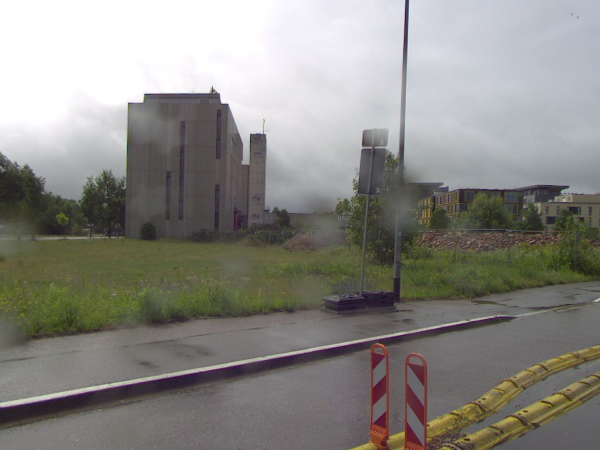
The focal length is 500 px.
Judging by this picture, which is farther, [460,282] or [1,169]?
[1,169]

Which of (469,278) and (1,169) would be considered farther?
(1,169)

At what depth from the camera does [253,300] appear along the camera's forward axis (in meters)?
9.62

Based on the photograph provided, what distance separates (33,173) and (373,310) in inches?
2649

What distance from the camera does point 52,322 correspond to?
6.77m

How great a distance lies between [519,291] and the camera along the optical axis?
51.5ft

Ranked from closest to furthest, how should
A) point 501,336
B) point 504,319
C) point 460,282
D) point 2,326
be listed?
point 2,326, point 501,336, point 504,319, point 460,282

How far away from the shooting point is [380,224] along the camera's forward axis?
22.6 m

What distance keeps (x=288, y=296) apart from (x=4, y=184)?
57222 mm

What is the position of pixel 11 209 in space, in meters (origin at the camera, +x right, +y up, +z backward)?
(-34.98, 1.87, -58.03)

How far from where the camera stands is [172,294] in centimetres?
944

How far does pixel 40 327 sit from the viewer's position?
6.50 metres

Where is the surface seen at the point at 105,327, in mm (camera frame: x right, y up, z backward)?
(-2807, -1415, -6963)

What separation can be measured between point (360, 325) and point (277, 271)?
904cm

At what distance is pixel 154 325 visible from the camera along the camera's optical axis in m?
7.37

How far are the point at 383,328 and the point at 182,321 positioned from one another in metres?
3.22

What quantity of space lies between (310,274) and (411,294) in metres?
5.85

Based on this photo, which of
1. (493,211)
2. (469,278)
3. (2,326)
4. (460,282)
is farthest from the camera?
(493,211)

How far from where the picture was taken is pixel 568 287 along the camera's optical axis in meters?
17.0

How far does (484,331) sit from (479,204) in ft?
247

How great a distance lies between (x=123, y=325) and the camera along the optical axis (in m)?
7.19

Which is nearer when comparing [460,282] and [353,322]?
[353,322]

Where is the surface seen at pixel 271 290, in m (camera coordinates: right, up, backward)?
(-0.66, -1.44, -11.34)
